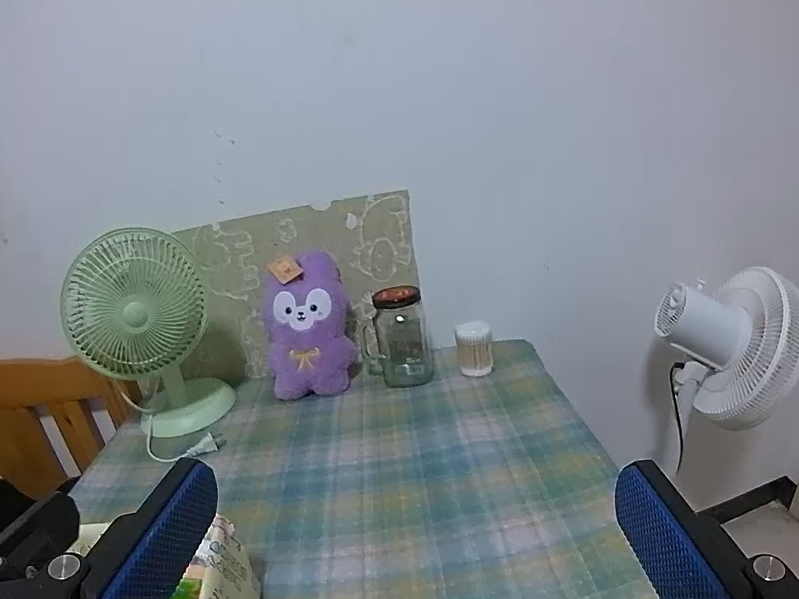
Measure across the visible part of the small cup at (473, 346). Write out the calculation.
True span ~ 8.5 cm
Edges: (472, 322), (476, 376)
Span in pixels = sqrt((476 - 472)**2 + (376 - 322)**2) = 54 px
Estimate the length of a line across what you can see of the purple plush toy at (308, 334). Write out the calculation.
True span ~ 22.1 cm
Edges: (298, 255), (317, 393)
Span in pixels = sqrt((317 - 298)**2 + (393 - 255)**2) = 139 px
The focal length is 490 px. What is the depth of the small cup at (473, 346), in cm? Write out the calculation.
Distance = focal length * true span / span in pixels = 490 * 8.5 / 54 = 77.1 cm
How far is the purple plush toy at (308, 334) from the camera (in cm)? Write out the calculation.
Distance = focal length * true span / span in pixels = 490 * 22.1 / 139 = 77.9 cm
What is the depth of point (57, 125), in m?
0.641
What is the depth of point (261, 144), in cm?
70.8
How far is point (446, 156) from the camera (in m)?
0.743
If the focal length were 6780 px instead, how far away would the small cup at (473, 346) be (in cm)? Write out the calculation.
Distance = focal length * true span / span in pixels = 6780 * 8.5 / 54 = 1067.2 cm
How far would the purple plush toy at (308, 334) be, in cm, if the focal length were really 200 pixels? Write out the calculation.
Distance = focal length * true span / span in pixels = 200 * 22.1 / 139 = 31.8 cm
